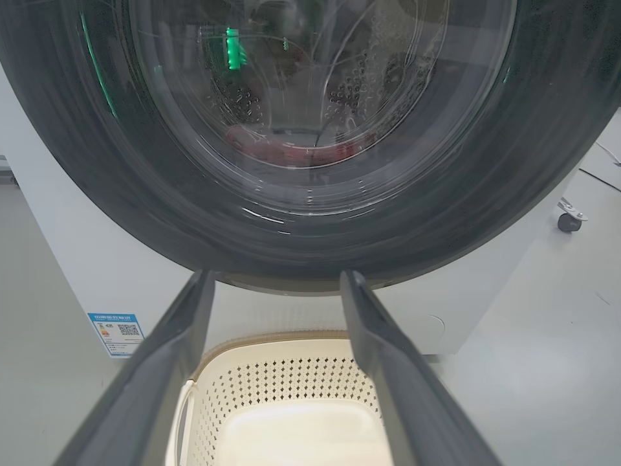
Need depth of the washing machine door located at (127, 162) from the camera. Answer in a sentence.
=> The washing machine door located at (127, 162) is at a depth of 25.2 cm.
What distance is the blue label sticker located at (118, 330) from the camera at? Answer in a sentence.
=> Looking through the camera, the blue label sticker located at (118, 330) is about 41.5 cm away.
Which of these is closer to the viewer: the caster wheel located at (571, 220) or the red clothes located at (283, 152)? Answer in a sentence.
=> Of the caster wheel located at (571, 220) and the red clothes located at (283, 152), the one in front from the camera's view is the red clothes.
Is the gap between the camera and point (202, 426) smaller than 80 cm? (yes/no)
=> Yes
